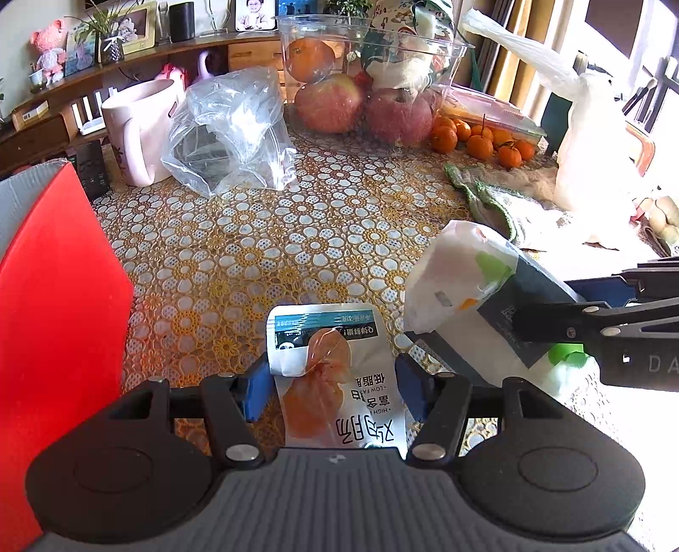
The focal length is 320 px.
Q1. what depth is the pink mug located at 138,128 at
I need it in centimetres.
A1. roughly 20.7 cm

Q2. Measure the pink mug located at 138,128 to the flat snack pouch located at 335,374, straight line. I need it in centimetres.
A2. roughly 24.8 cm

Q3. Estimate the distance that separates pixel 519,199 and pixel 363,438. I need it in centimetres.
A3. roughly 29.6 cm

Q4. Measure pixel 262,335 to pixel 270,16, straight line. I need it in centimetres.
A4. roughly 168.0 cm

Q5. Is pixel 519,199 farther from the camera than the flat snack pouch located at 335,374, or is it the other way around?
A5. pixel 519,199

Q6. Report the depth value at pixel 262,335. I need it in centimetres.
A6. roughly 18.7 cm

